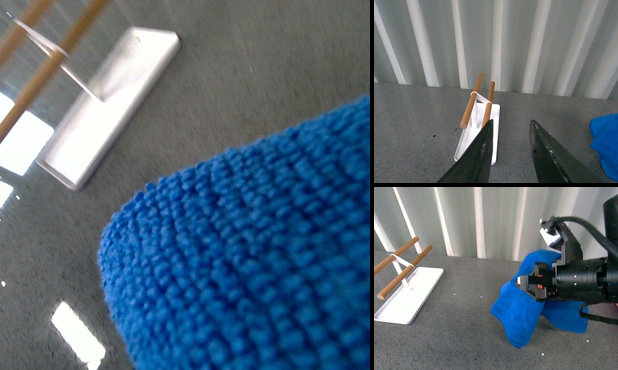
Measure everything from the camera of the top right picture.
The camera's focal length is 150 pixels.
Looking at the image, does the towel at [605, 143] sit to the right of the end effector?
Yes.
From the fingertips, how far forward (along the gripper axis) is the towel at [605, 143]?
Approximately 15.9cm.
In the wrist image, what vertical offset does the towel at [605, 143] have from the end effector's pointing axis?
Down by 19.6cm.
